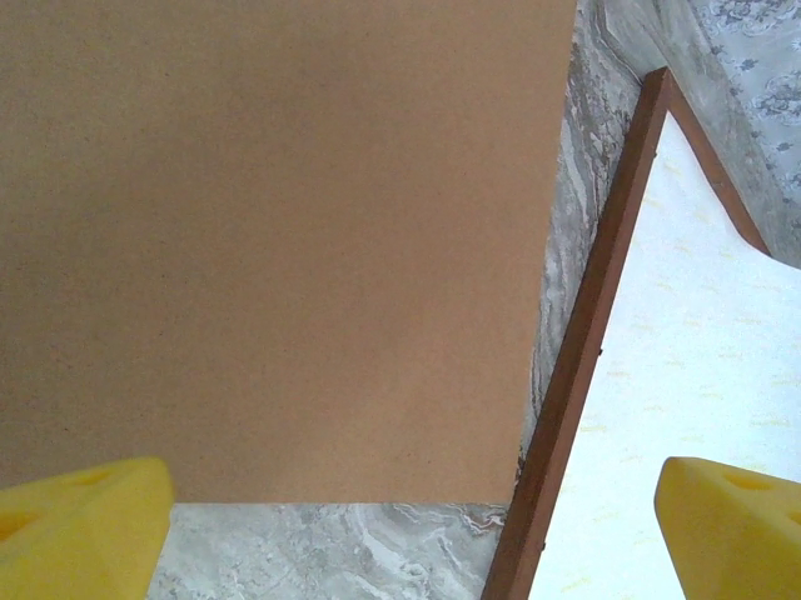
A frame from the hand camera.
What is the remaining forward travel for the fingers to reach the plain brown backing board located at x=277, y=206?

approximately 108 mm

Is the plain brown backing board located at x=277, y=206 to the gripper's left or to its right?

left

